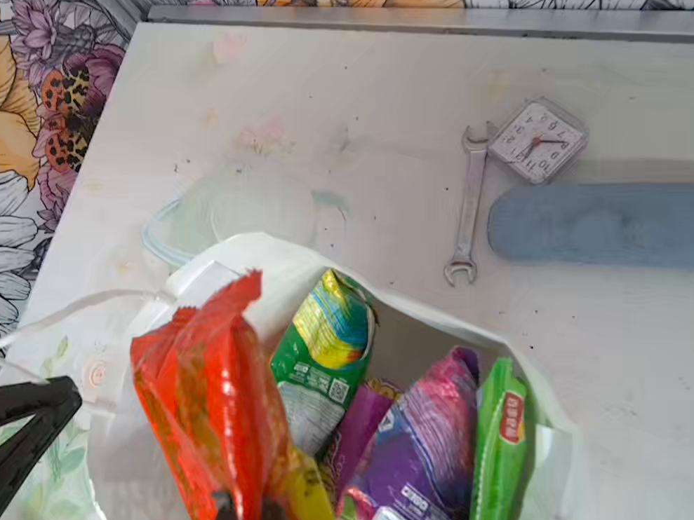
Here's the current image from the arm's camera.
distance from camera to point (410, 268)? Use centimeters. The camera is 47.5 centimeters from point (410, 268).
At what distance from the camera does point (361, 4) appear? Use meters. Close to 0.586 meters.
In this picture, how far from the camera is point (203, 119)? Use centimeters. The depth is 59.4 centimeters.
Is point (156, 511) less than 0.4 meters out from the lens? Yes.
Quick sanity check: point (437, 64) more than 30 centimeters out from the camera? Yes.
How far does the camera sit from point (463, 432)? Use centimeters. Somewhere near 24.0 centimeters.
